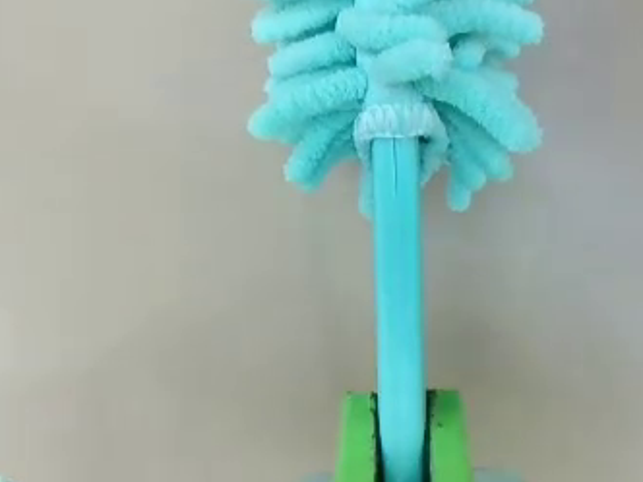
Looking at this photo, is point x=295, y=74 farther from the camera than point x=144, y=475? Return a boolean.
False
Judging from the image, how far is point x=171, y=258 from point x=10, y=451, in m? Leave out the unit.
0.148
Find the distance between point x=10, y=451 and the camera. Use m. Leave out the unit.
0.342
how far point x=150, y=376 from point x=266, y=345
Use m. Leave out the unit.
0.061
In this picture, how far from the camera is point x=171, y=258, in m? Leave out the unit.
0.318
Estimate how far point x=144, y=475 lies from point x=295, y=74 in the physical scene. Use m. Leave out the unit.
0.257
